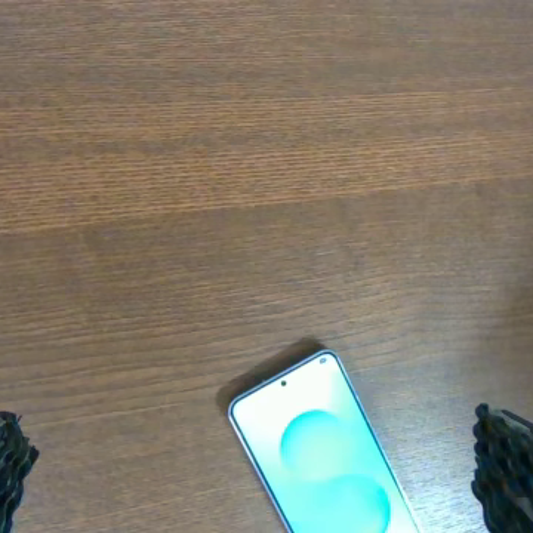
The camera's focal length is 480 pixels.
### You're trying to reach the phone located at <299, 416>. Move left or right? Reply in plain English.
Relative to the gripper, the phone located at <299, 416> is on the right.

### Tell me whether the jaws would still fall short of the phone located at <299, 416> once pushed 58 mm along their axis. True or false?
True.

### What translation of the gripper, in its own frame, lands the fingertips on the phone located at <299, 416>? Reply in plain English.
The hand-frame displacement from the fingertips to the phone located at <299, 416> is 25 mm right, 123 mm down and 136 mm forward.

